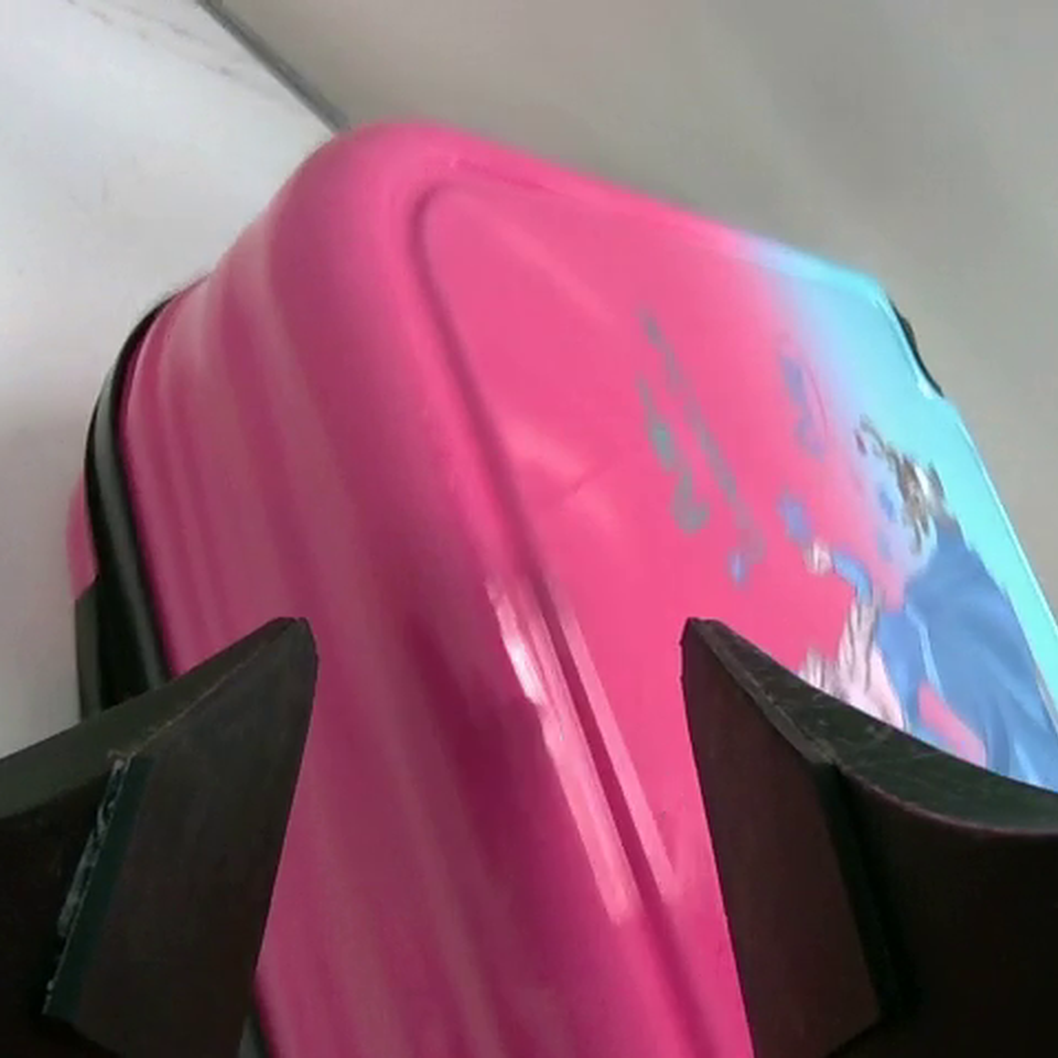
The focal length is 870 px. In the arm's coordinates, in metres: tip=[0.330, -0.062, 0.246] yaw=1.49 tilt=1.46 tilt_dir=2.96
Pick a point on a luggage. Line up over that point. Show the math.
Luggage: pixel (492, 417)
Where the gripper would land: (398, 682)
Offset right in the picture: about 0.006 m
Offset up in the picture: about 0.056 m
Picture right, in the arm's axes = (cos(yaw), sin(yaw)) = (cos(1.49), sin(1.49)) = (0.081, 0.997)
Picture up, in the arm's axes = (-sin(yaw), cos(yaw)) = (-0.997, 0.081)
Move = offset right * picture right + offset up * picture up = 0.006 * (0.081, 0.997) + 0.056 * (-0.997, 0.081) = (-0.055, 0.011) m
Goal = tip + move = (0.330, -0.062) + (-0.055, 0.011) = (0.275, -0.051) m
Distance to move = sqrt((-0.055)^2 + 0.011^2) = 0.056 m
Lined up before moving (within 0.02 m)? 0.056 >= 0.02, so no
